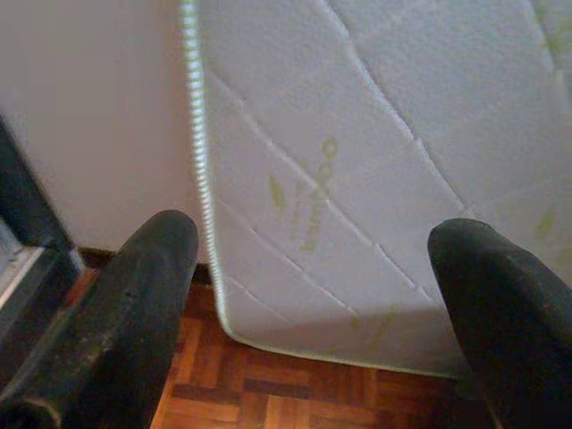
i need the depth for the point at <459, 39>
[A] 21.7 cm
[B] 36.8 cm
A
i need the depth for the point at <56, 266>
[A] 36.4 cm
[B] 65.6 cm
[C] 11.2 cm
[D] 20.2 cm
B
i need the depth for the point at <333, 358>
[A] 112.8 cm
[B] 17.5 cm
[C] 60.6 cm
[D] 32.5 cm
C
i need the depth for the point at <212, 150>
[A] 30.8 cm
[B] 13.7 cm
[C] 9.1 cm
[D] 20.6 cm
A
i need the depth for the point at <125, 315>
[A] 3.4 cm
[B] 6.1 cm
B
